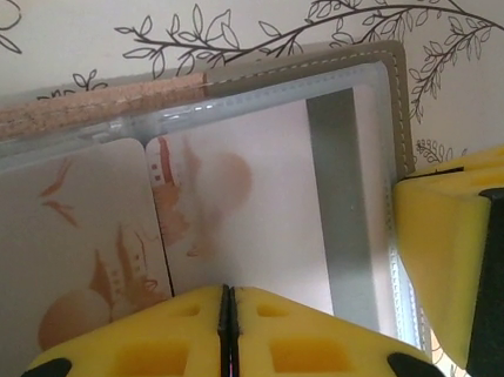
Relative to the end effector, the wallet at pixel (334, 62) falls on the right.
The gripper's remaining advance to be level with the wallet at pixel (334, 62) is 37 millimeters.
